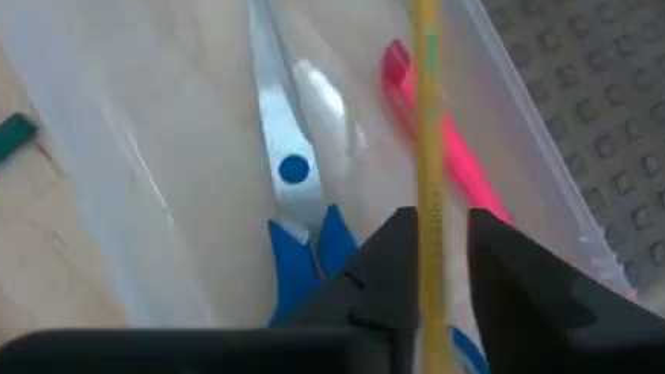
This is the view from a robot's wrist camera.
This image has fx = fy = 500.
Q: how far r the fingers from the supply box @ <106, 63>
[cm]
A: 12.9
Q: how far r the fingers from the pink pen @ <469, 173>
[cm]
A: 7.1
